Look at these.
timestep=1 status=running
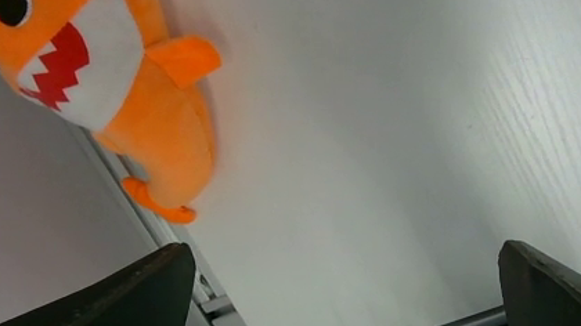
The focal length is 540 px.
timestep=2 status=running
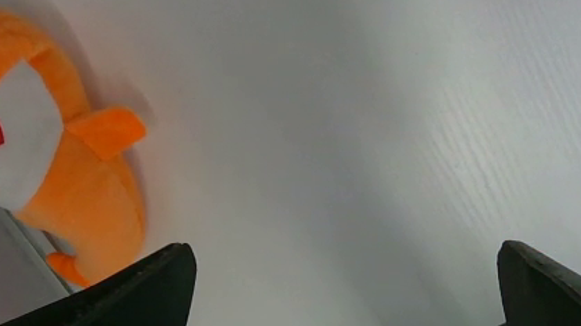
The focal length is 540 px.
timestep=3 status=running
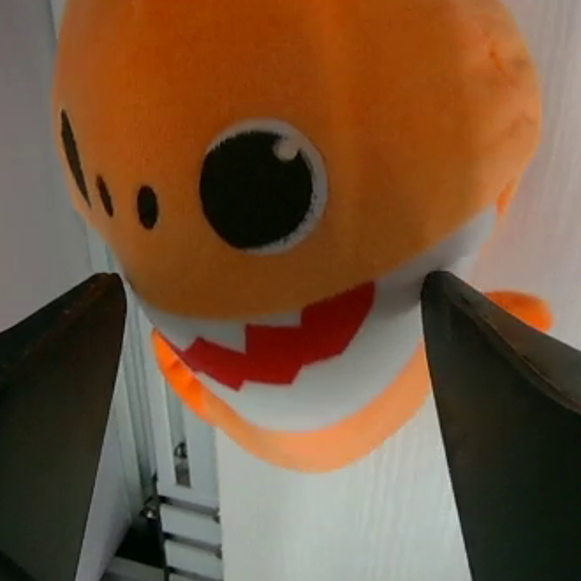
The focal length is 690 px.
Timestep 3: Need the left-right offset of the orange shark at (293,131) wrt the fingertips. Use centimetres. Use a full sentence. The off-center distance of the orange shark at (293,131) from the gripper centerline is 0.4 cm right.
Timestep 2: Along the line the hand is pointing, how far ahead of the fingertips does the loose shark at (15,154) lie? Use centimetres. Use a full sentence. Only counting the approach direction, the loose shark at (15,154) is forward of the fingertip plane by 12.1 cm.
